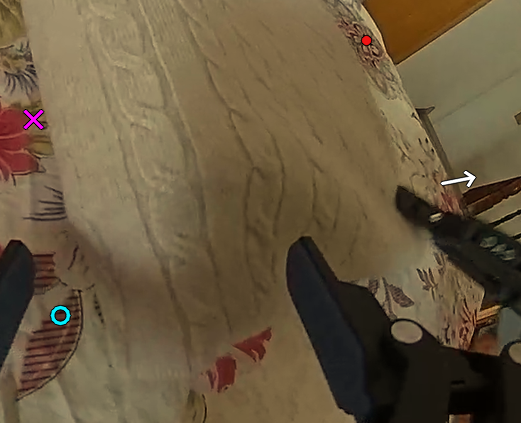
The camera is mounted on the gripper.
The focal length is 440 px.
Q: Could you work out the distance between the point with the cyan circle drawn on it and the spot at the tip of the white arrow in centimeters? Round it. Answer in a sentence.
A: The distance separating the point with the cyan circle drawn on it and the spot at the tip of the white arrow is roughly 469 cm.
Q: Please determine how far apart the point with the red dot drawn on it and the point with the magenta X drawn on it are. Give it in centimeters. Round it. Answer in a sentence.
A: Straight-line distance, the point with the red dot drawn on it to the point with the magenta X drawn on it: 50 cm.
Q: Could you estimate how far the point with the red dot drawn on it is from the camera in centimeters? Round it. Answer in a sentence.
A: The depth of the point with the red dot drawn on it is 54 cm.
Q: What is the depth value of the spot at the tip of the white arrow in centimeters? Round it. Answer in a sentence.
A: The distance from the camera to the spot at the tip of the white arrow comes out to 419 cm.
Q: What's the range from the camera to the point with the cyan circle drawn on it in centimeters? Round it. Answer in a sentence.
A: Seen from the camera, the point with the cyan circle drawn on it lies at a depth of 12 cm.
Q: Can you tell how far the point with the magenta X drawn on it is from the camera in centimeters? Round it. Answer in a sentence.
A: The range from the camera to the point with the magenta X drawn on it is 14 cm.
